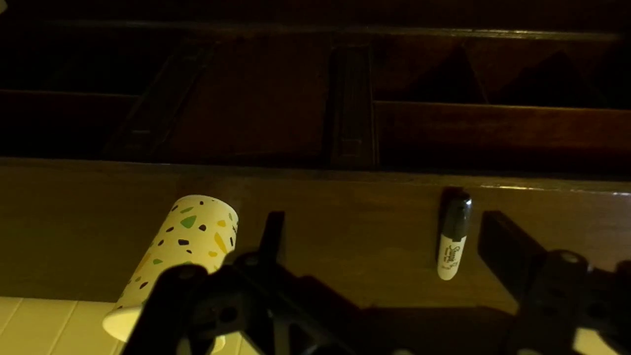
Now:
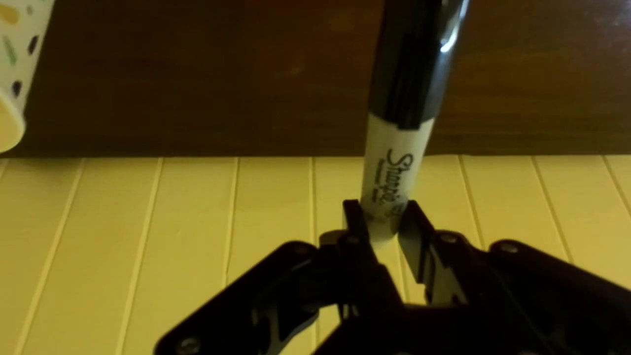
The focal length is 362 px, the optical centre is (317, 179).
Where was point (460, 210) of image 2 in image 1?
out of view
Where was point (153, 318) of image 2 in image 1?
out of view
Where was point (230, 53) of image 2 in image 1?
[313, 264]
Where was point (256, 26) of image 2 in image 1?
[334, 255]
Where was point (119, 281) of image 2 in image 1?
out of view
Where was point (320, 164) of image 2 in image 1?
hidden
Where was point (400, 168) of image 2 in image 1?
moved
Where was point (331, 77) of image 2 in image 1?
[380, 278]
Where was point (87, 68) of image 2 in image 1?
hidden
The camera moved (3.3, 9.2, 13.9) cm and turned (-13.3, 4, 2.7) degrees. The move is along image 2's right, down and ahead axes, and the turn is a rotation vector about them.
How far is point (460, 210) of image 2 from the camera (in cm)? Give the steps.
In image 1: out of view, so can't triangulate
Estimated depth ~ 36.3 cm
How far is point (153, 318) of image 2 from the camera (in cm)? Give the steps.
In image 1: out of view, so can't triangulate
Estimated depth ~ 31.1 cm
